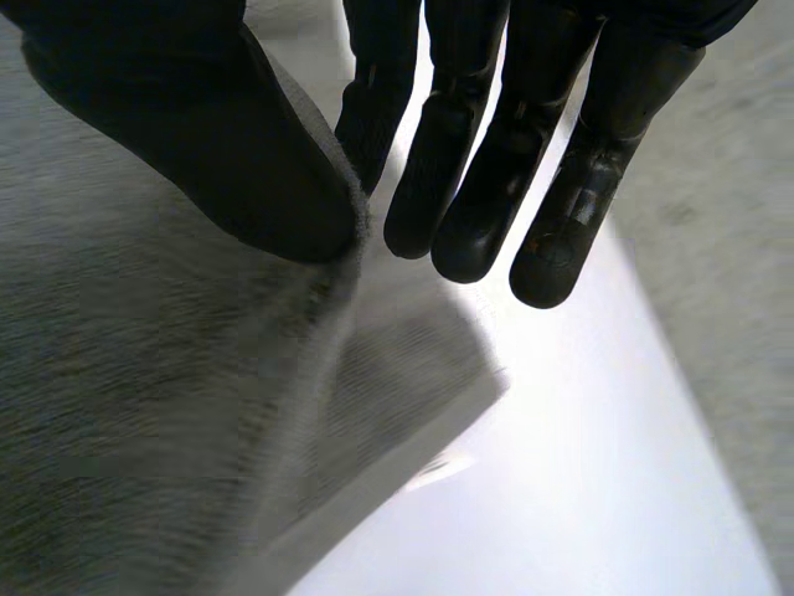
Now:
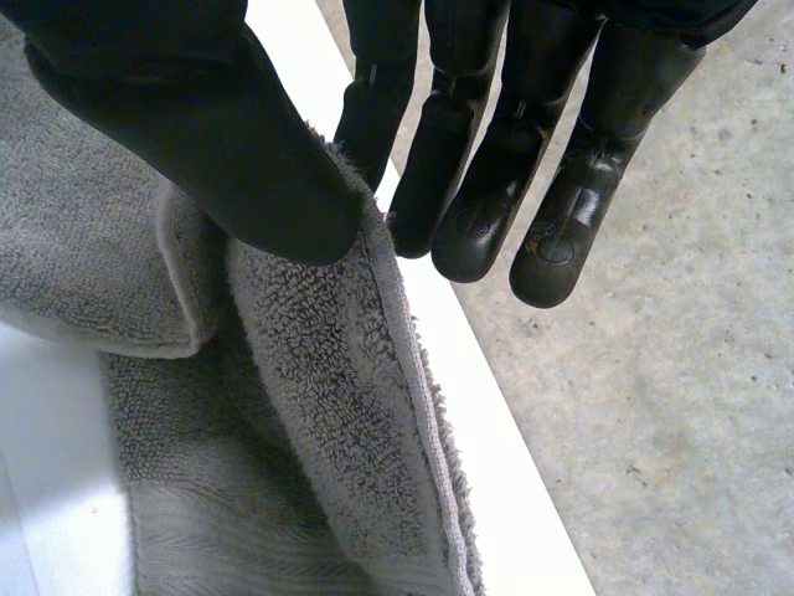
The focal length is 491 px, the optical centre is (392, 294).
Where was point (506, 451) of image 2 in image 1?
[643, 343]
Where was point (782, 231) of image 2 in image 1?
out of view
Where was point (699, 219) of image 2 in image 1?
out of view
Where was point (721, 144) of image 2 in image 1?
out of view
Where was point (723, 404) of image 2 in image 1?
out of view
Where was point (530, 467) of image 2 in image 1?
[669, 363]
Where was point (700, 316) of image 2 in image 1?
out of view
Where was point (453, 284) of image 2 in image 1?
hidden
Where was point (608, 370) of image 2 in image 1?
[776, 259]
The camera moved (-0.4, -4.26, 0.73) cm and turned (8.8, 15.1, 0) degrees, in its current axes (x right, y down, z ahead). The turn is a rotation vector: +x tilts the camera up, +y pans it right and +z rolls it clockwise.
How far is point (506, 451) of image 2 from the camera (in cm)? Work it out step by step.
In image 1: (643, 343)
Lens distortion: small
With the camera's turn undone = (643, 343) rotated by (-8.8, -15.1, 0) degrees = (500, 413)
Parallax in y = 413 - 451 = -38 px
Pixels from centre = 413 - 294 = 119 px
Depth = (focal length · move down - pixels from centre · move ahead) / parallax = (491 · (-4.26) - 119 · 0.73) / (-38) = (-2091.66 - 86.87) / (-38) = -2178.53 / (-38) = 57.3 cm
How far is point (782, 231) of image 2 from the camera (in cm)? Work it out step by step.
In image 1: out of view, so can't triangulate
Depth ≈ 50.4 cm
